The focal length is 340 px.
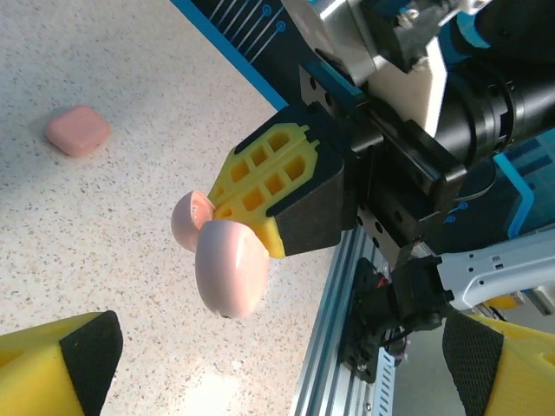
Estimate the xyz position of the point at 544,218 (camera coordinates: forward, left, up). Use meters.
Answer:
(0.681, -0.544, -0.023)

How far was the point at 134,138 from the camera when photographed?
40.7 centimetres

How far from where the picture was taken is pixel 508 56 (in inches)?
6.20

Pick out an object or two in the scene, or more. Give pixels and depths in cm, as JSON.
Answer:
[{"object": "coral-pink case", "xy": [79, 130], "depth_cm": 34.1}, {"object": "aluminium rail", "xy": [334, 347], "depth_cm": 46.3}]

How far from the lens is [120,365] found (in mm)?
291

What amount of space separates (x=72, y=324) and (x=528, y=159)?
0.76m

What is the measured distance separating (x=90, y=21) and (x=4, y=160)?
0.25 m

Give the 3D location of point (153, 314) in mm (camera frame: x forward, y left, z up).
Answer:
(328, 121, -104)

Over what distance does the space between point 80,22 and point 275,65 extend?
345 millimetres

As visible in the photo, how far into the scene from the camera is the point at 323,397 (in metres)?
0.41

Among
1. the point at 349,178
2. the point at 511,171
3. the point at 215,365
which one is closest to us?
the point at 349,178

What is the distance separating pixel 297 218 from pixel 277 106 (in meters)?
0.56

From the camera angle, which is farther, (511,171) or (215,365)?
(511,171)

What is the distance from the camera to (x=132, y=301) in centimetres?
32.1

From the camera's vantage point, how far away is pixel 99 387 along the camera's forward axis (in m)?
0.08

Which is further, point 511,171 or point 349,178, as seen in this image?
point 511,171

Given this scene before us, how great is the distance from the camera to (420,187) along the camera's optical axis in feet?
0.45

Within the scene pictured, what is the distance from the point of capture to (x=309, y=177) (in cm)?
14.2
